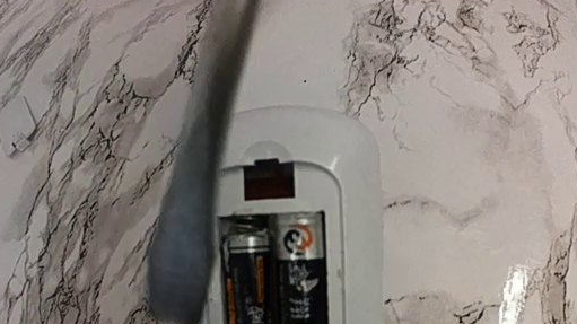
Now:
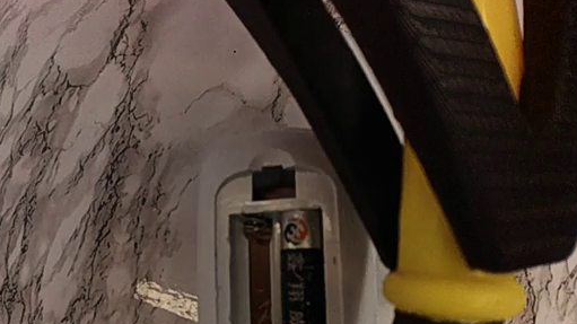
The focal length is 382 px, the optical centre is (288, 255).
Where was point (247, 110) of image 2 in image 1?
hidden
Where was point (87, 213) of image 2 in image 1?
[153, 227]
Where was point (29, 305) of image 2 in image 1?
[85, 310]
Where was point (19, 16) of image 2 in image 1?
[81, 18]
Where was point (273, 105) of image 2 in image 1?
hidden
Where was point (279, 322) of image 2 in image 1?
moved
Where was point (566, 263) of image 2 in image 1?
out of view
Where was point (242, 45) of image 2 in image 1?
[312, 76]
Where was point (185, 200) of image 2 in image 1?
hidden
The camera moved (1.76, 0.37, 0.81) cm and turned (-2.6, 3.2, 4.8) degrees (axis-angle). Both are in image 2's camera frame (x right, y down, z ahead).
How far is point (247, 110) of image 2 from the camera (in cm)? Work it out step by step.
Match in image 1: hidden, so can't triangulate
Estimated depth ~ 16.0 cm
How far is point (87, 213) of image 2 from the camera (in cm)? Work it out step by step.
Match in image 1: (153, 227)
Lens distortion: too large to triangulate
Estimated depth ~ 15.3 cm
